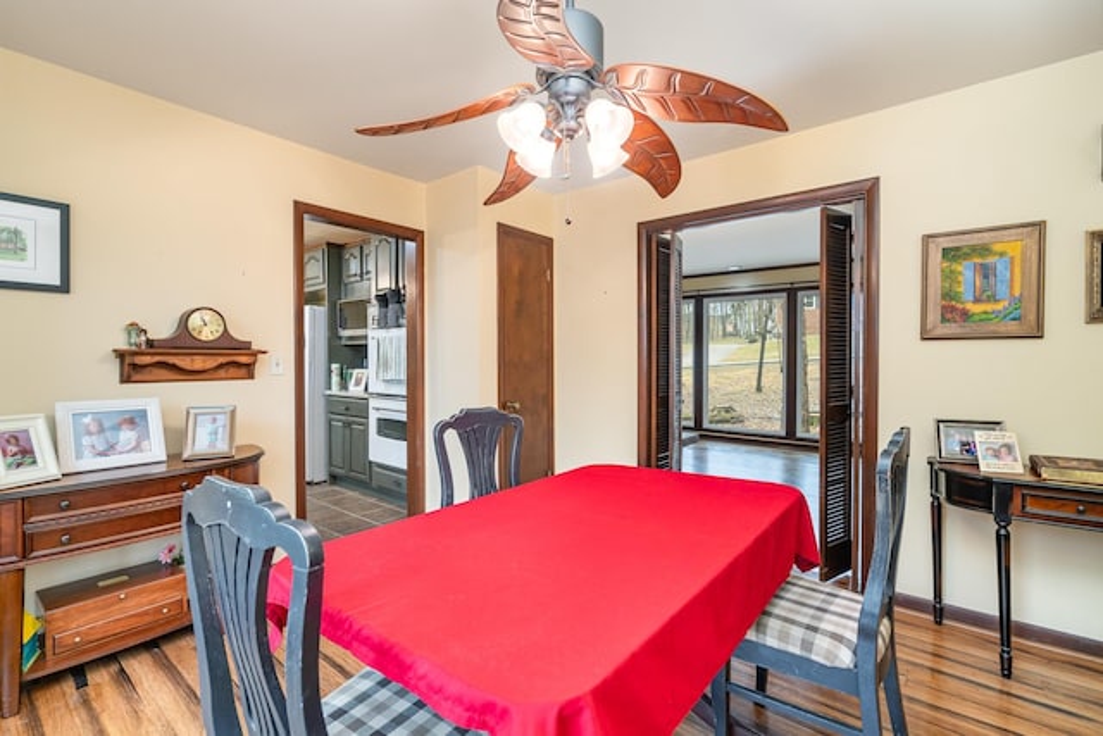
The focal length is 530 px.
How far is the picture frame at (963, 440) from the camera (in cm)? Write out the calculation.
Opposite edges: (934, 425), (1004, 427)
True size ≈ 32.2 cm
Size in pixels = sqrt((1004 - 934)^2 + (427 - 425)^2) = 70 px
Depth = focal length * true size / size in pixels = 530 * 32.2 / 70 = 243.8 cm
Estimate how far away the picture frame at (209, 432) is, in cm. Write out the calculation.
Opposite edges: (209, 405), (209, 459)
True size ≈ 25.0 cm
Size in pixels = 459 - 405 = 54 px
Depth = focal length * true size / size in pixels = 530 * 25.0 / 54 = 245.4 cm
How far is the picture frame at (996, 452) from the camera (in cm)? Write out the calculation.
Opposite edges: (975, 453), (1021, 453)
True size ≈ 18.8 cm
Size in pixels = 1021 - 975 = 46 px
Depth = focal length * true size / size in pixels = 530 * 18.8 / 46 = 216.6 cm
